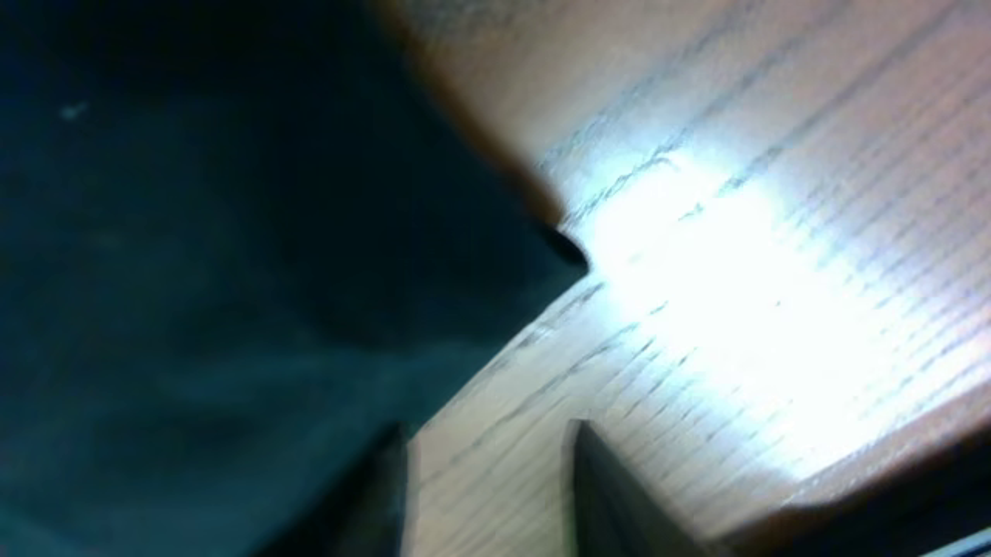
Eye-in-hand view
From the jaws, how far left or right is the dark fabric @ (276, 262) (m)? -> Left by 0.049m
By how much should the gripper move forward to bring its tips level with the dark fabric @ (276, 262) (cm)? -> ~3.4cm
